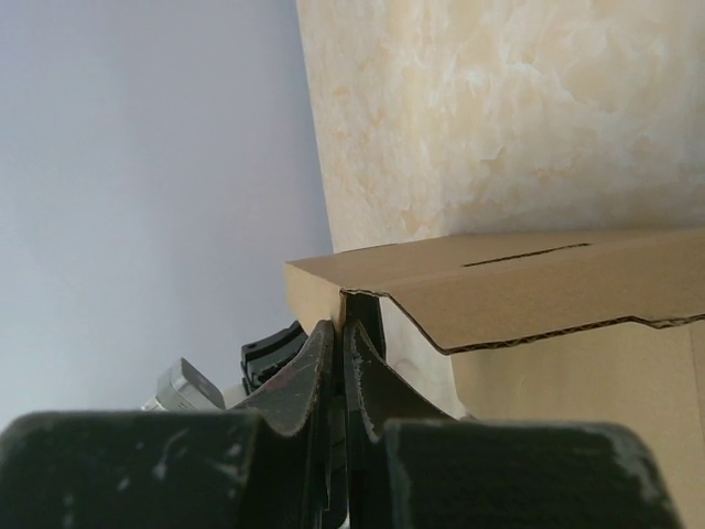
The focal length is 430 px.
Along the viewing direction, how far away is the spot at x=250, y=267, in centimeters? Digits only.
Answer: 75.8
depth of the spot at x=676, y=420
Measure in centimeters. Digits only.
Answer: 18.8
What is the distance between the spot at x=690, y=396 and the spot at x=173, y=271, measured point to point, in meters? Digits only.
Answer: 0.698
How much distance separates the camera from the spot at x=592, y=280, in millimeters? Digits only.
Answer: 135
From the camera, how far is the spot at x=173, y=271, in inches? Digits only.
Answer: 28.3
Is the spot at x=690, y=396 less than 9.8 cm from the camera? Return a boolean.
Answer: False
